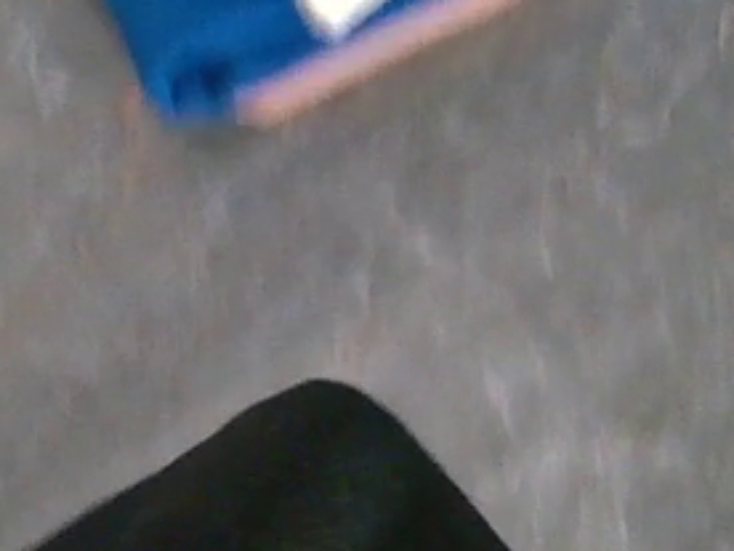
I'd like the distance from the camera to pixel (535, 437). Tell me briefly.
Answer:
I'd say 242 millimetres.
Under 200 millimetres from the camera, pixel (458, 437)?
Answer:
No.
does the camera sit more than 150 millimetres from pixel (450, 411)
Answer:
Yes.
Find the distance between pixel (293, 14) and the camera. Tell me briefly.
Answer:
It's roughly 227 millimetres from the lens.
